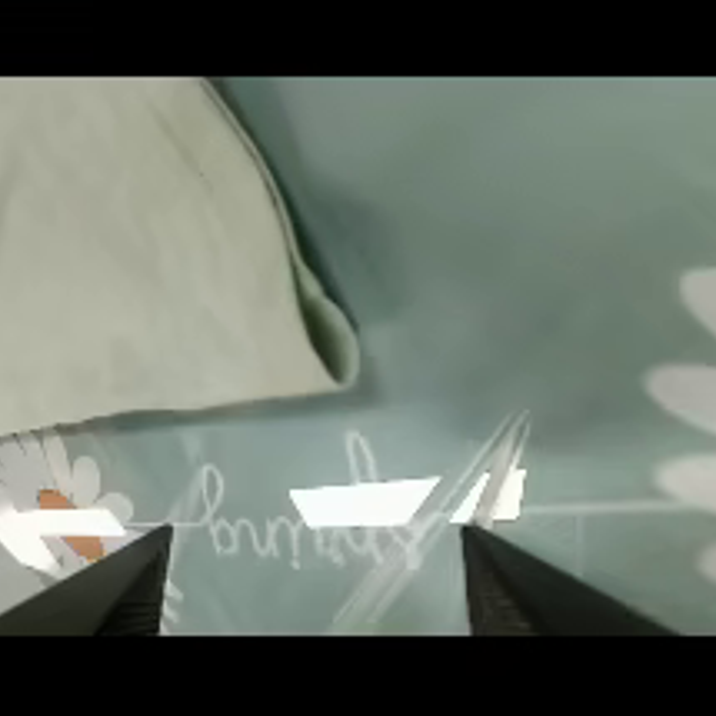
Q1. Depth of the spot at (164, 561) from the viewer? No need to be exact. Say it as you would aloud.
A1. one hundred eighty-two millimetres

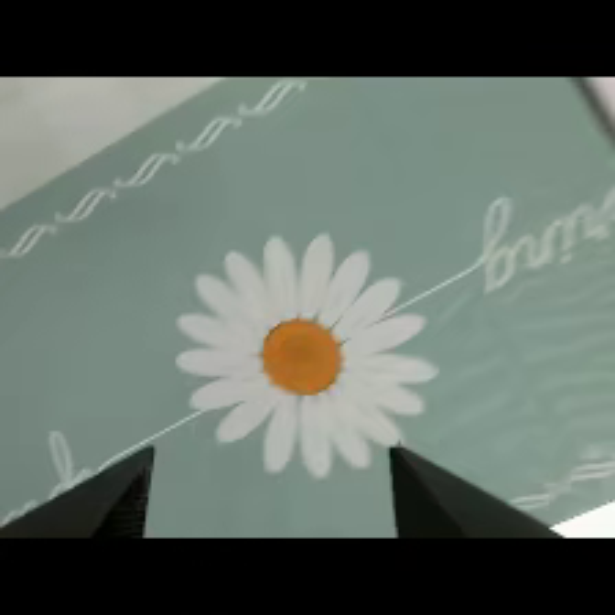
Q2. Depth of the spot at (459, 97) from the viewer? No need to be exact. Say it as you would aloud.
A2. three hundred twelve millimetres

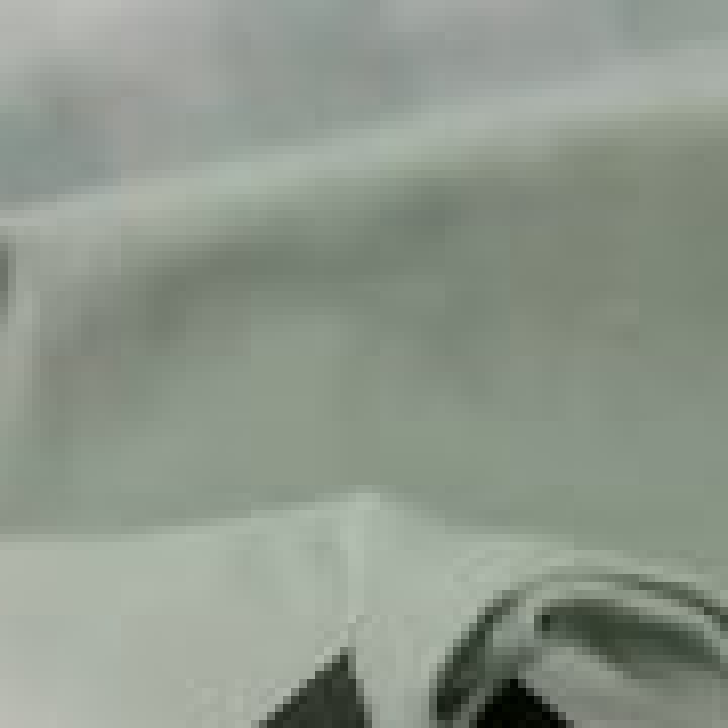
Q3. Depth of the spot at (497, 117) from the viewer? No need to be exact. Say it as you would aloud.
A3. two hundred sixty-nine millimetres

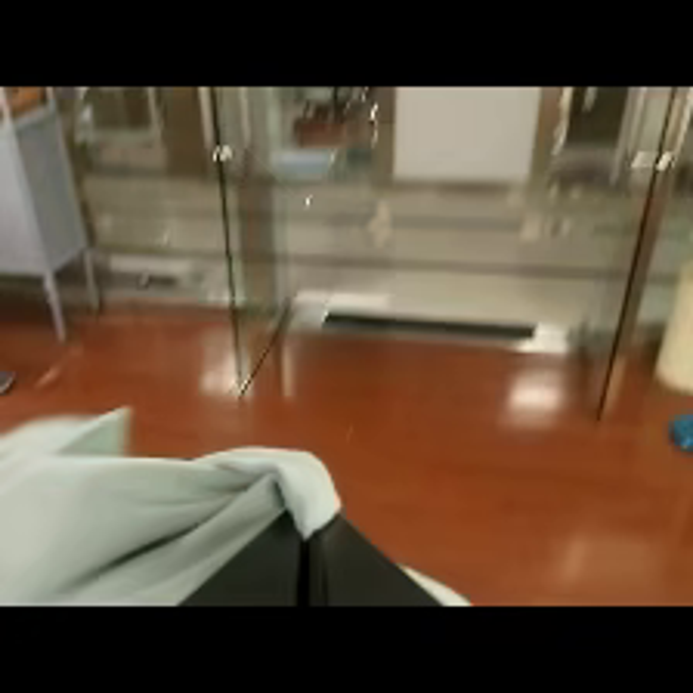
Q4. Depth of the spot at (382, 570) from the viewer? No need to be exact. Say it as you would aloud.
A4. one hundred forty-seven millimetres

